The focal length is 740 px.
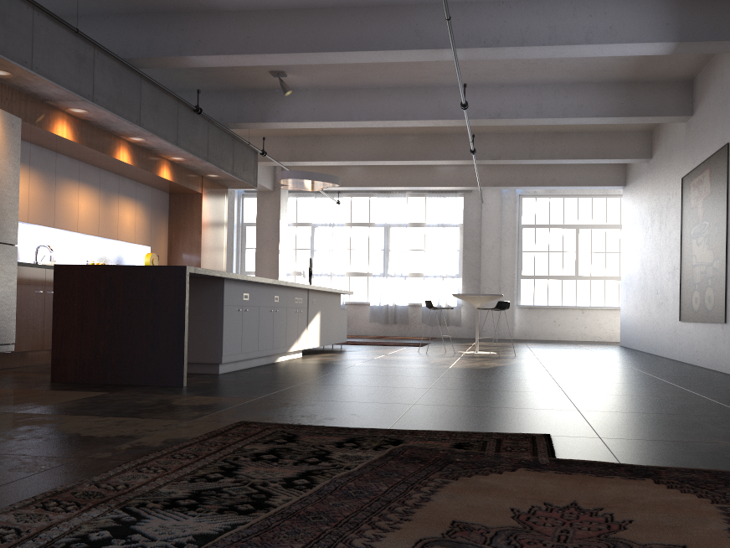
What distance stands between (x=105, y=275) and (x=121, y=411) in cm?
195

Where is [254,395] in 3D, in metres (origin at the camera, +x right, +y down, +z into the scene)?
(-0.81, 0.88, 5.42)

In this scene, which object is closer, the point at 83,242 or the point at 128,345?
the point at 128,345

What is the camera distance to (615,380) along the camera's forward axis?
7129 mm

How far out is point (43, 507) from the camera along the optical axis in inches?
86.8

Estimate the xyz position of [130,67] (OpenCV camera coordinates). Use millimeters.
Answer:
(-2599, -2282, 8444)

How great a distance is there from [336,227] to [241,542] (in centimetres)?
1816

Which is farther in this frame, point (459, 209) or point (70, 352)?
point (459, 209)

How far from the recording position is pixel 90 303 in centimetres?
611

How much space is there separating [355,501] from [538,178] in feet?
48.5

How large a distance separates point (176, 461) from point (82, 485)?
0.52 metres

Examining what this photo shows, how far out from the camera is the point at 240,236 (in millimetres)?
20432

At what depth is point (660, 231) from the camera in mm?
12200

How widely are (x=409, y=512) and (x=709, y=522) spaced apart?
869mm

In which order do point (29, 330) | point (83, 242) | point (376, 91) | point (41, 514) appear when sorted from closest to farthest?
point (41, 514), point (29, 330), point (83, 242), point (376, 91)

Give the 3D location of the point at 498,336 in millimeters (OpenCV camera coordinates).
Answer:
(3425, 1599, 18827)

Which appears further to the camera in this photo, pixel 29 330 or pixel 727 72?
pixel 727 72

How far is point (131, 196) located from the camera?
10.8 metres

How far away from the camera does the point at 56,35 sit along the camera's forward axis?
7260 mm

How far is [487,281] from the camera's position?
62.2ft

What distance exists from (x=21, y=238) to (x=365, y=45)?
14.8 feet

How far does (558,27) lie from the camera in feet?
25.7

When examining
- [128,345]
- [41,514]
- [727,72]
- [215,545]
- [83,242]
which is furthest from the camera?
[83,242]
